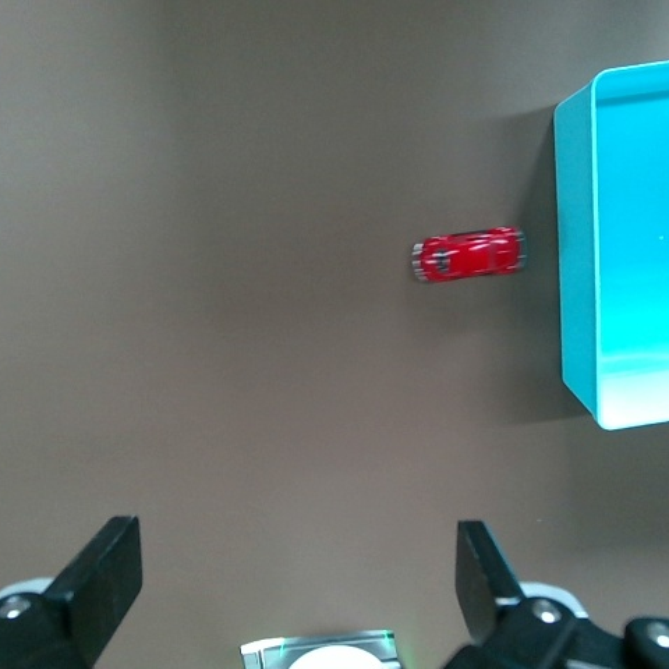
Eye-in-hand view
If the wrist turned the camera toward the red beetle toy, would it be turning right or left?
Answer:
right
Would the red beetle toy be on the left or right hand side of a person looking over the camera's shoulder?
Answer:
right
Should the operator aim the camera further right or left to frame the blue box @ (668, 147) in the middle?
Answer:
right
